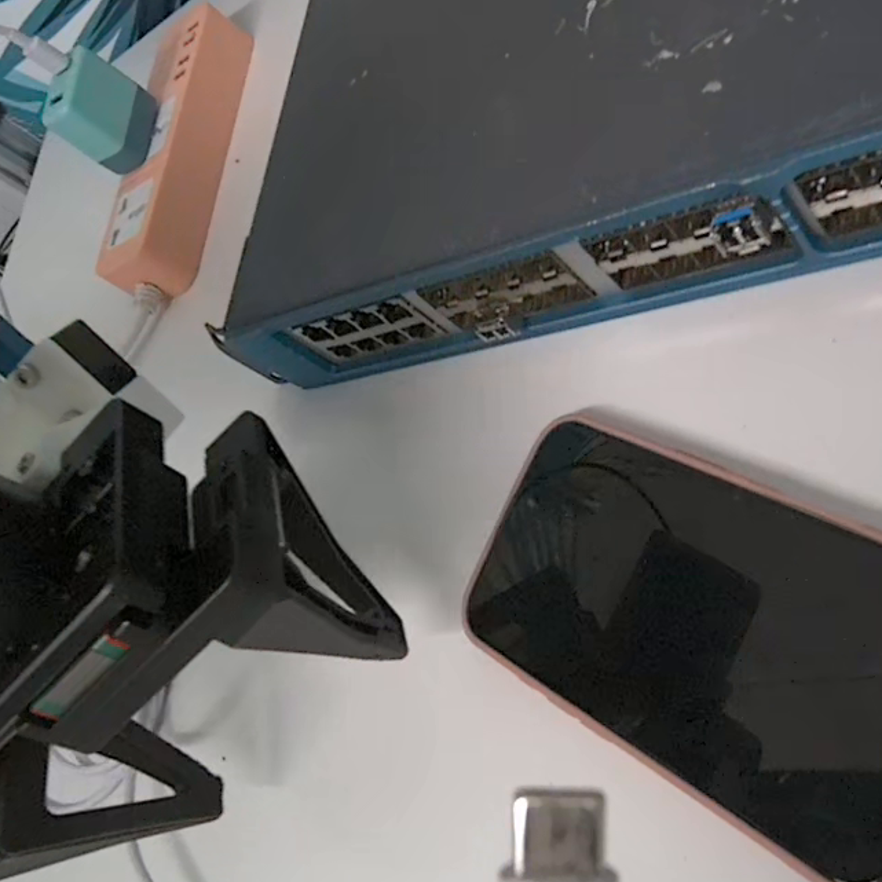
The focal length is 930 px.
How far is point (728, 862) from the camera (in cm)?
23.0
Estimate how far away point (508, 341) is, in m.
0.332
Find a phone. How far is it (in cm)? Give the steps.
Location: (778, 647)
Endpoints: (671, 778), (800, 506)
Size in pixels = √((800 - 671)² + (778 - 506)²) = 301 px
Actual size ≈ 7.4 cm
Depth = focal length · actual size / size in pixels = 930 · 7.4 / 301 = 22.9 cm
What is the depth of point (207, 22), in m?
0.520
